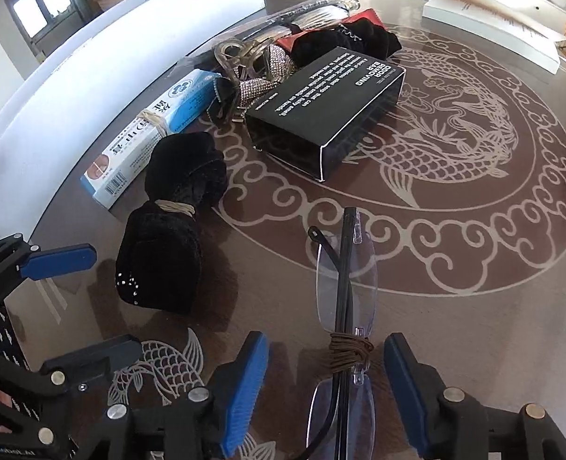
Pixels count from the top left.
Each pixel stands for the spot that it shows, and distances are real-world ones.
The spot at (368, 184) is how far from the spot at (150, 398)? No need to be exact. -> Around 191 mm, point to point.
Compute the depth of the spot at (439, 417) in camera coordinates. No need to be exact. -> That's 58 mm.
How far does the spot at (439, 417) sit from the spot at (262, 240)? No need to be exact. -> Approximately 134 mm.
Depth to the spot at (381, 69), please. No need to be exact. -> Approximately 180 mm.
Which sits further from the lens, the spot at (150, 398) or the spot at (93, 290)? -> It would be the spot at (93, 290).
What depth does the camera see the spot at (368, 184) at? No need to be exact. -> I'd estimate 177 mm.
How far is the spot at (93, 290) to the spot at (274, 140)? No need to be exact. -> About 172 mm, straight-line.
